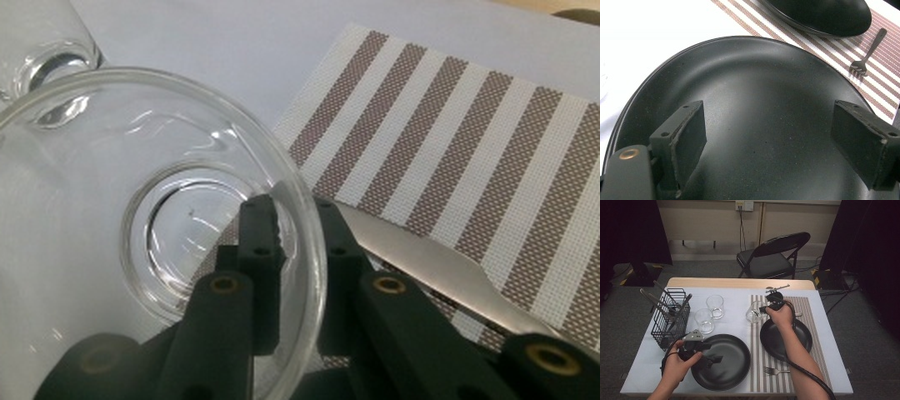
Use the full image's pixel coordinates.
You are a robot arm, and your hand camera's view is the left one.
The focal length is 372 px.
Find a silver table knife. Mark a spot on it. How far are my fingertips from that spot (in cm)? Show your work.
Where the fingertips would meet: pixel (282, 224), depth ≈ 11.2 cm
Silver table knife: pixel (436, 269), depth ≈ 15.8 cm
Forward = object depth - fingertip depth = 15.8 - 11.2 = 4.6 cm
Right of the fingertips ≈ 7.0 cm
Down from the fingertips ≈ 2.2 cm
Total distance = √(forward² + right² + down²) = √(4.6² + 7.0² + 2.2²) = 8.7 cm
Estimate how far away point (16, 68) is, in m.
0.204
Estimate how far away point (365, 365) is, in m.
0.071
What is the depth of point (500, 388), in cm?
4.7
